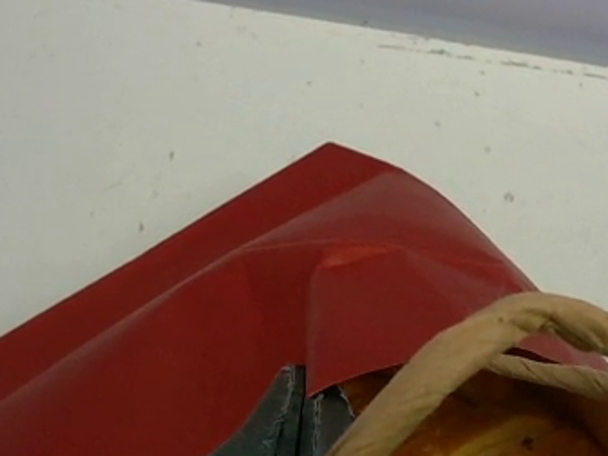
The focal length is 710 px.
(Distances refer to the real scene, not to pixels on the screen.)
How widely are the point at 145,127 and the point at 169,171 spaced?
4.2 centimetres

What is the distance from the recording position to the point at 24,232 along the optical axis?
0.47 meters

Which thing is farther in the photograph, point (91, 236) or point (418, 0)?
point (418, 0)

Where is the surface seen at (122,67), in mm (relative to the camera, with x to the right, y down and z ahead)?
(-137, -121, 550)

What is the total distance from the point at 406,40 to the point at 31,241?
34.4cm

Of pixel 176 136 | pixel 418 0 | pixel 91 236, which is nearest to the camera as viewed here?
pixel 91 236

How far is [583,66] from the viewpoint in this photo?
2.044 ft

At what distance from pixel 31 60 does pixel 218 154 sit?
15.9cm

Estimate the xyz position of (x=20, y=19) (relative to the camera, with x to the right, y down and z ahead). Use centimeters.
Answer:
(-21.7, -16.0, 56.4)

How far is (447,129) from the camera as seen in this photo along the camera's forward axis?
56.0cm

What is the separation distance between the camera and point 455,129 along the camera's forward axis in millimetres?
561

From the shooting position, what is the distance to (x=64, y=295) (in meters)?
0.44

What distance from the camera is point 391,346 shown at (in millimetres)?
127

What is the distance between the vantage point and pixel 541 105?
1.932 ft

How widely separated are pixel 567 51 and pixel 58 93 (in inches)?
17.24

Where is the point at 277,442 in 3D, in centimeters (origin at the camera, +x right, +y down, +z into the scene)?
(-0.4, 3.2, 10.4)

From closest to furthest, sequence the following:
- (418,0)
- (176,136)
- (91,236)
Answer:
(91,236) < (176,136) < (418,0)

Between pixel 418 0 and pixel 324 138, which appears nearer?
pixel 324 138

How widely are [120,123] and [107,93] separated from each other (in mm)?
30

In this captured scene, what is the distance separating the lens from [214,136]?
1.727 ft

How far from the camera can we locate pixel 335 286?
0.544 feet

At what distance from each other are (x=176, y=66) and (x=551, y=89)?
31.4cm
